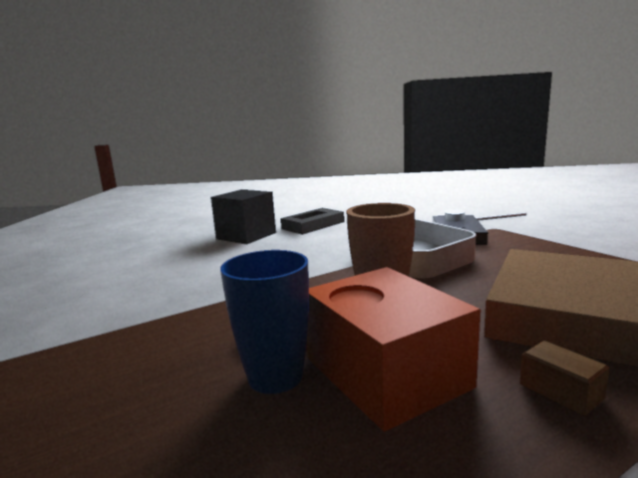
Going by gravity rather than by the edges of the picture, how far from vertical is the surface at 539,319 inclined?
0°
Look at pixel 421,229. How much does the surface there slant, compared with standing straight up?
0°
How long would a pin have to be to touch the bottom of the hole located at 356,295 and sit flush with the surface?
4 mm
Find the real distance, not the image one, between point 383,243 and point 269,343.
140 mm
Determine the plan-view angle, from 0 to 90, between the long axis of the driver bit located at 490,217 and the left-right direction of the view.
10°
